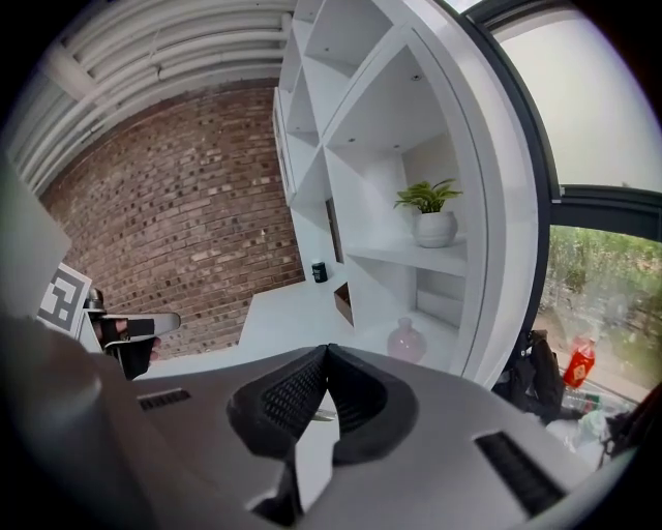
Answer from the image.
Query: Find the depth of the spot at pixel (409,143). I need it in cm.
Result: 29 centimetres
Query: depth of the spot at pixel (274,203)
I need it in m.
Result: 0.99 metres
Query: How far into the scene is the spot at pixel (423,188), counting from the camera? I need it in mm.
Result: 154 millimetres
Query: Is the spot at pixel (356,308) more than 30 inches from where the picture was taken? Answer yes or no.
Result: no
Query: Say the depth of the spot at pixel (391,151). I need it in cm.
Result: 33 centimetres
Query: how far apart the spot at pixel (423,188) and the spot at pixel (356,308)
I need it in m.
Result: 0.30 metres
